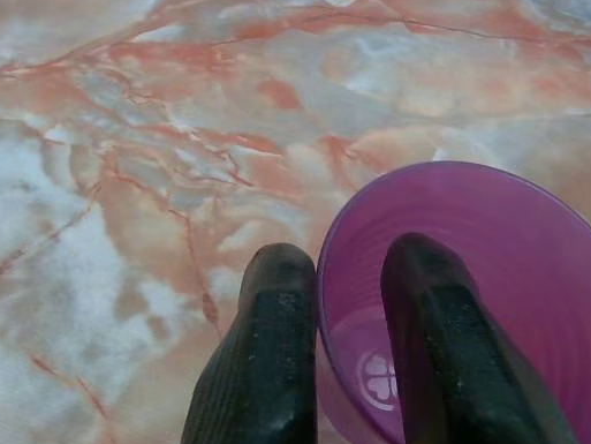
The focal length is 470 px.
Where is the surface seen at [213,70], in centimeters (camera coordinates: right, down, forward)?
(-4.6, -8.4, 26.3)

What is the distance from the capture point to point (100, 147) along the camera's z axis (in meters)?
0.225

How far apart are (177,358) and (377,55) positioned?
0.700 ft

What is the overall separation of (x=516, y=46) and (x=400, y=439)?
31.0cm

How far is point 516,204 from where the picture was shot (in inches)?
4.72

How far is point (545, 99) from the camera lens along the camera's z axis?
0.283 m

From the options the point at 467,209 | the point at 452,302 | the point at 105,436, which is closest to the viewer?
the point at 452,302

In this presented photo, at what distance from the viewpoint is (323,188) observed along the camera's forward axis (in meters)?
0.224

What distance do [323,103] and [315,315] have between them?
0.201 m

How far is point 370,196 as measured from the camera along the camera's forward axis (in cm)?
11.6

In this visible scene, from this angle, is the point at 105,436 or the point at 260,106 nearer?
the point at 105,436

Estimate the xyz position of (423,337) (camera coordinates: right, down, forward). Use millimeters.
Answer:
(19, 17, 68)

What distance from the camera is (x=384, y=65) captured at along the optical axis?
28.3 centimetres

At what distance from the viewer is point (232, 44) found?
278 mm

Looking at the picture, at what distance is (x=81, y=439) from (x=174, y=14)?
0.239 metres

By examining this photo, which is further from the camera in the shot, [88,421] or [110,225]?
[110,225]

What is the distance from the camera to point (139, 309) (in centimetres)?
18.2

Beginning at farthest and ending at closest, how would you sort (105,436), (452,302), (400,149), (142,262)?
(400,149) > (142,262) > (105,436) > (452,302)

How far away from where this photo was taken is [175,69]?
0.854ft

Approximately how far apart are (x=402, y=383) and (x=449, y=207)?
60mm

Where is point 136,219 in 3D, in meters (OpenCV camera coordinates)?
(-0.069, -0.001, 0.204)

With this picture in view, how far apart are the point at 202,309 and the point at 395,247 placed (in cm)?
11.1
